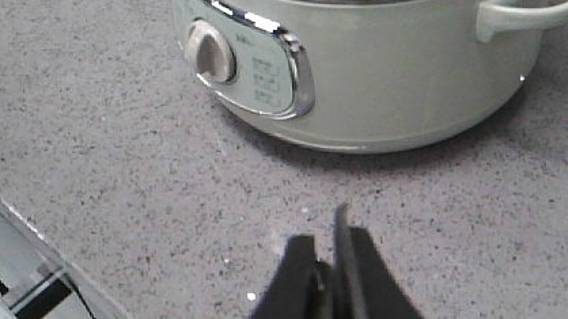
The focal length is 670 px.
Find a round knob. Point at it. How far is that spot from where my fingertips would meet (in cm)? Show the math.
Where the fingertips would meet: at (334, 284), depth ≈ 11.7 cm
Round knob: at (208, 52), depth ≈ 38.4 cm
Forward = object depth - fingertip depth = 38.4 - 11.7 = 26.7 cm
Right of the fingertips ≈ -6.6 cm
Down from the fingertips ≈ -6.0 cm
Distance = √(forward² + right² + down²) = √(26.7² + (-6.6)² + (-6.0)²) = 28.2 cm
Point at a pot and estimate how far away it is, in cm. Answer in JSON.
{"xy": [277, 56], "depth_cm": 36.1}
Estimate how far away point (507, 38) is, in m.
0.376
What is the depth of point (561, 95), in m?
0.468
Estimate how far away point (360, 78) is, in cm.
36.3
